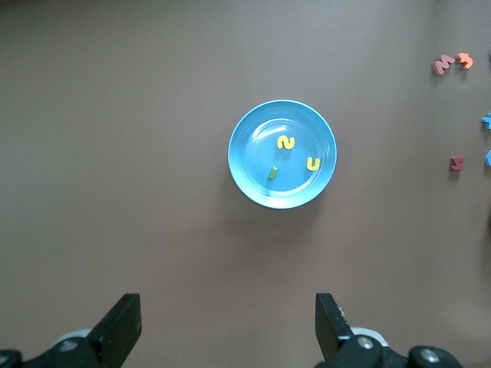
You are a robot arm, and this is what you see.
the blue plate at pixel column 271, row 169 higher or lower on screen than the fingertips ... higher
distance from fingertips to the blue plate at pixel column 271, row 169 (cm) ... 41.1
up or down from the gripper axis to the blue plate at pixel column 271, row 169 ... up
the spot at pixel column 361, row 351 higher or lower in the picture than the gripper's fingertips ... lower
